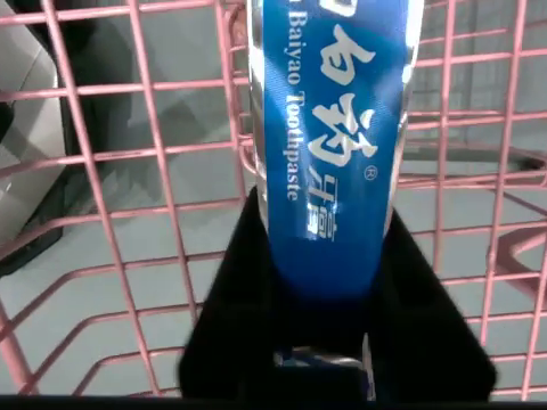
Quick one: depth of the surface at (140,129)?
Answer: 74.3 cm
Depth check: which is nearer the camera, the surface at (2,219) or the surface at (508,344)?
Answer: the surface at (2,219)
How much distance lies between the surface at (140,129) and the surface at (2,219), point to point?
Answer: 27.7 cm
